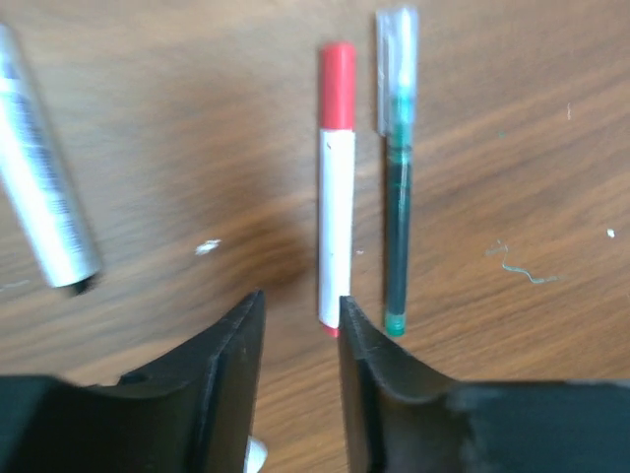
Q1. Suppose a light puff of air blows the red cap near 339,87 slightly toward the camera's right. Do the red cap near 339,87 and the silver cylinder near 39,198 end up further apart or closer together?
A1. further apart

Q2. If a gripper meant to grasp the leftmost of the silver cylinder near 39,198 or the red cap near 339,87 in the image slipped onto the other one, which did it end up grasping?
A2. the red cap

